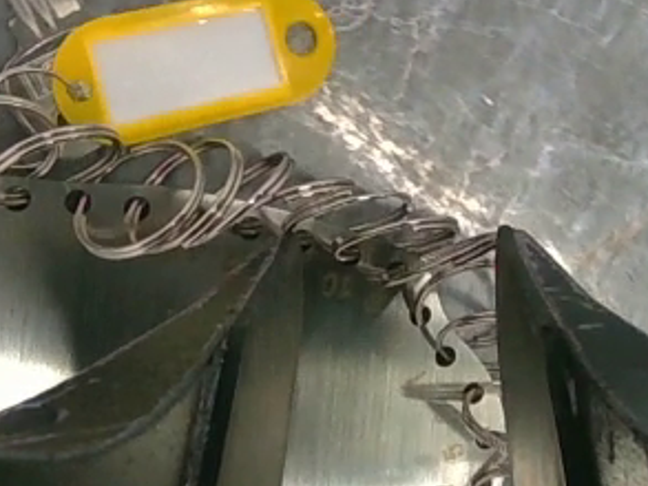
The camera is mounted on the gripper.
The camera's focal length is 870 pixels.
Input: So is the surface at (390, 213) further from the camera than 4 in, would you say? (Y/N)
Output: Y
Input: Range to the surface at (481, 255)? Tell me briefly.
Output: Close to 6.6 in.
Input: Could you tell me how far apart the surface at (390, 213) and the surface at (465, 138) really are? Tell me briefly.
Output: Looks like 0.8 in.
Input: More than 3.5 in between the camera and the surface at (443, 347)? (Y/N)
Output: Y
Input: how far away is the surface at (602, 186) from the camera in this shot
Answer in a sentence.
Output: It's about 6.8 in away.
